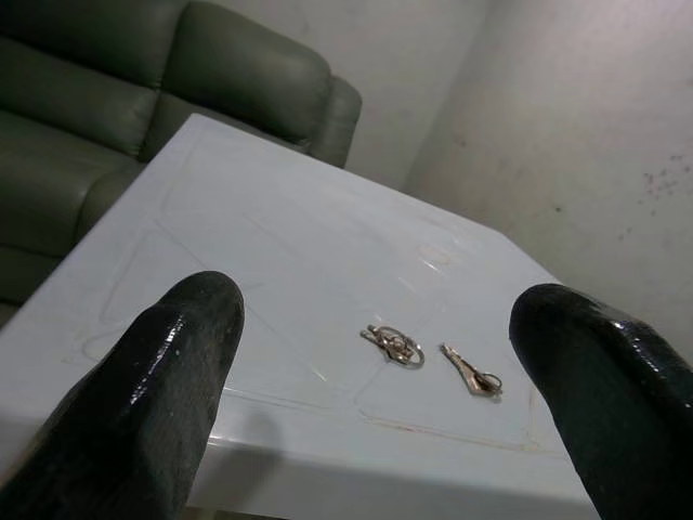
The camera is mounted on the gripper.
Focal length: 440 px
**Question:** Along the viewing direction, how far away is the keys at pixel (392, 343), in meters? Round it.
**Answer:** about 0.33m

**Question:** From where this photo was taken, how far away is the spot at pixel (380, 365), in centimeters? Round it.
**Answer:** about 30cm

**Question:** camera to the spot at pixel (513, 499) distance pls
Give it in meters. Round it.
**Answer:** about 0.24m

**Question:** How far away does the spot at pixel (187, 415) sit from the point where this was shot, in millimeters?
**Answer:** about 72mm

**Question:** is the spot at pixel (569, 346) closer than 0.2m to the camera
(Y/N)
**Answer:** Y

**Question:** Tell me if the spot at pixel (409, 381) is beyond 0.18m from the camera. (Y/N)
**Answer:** Y

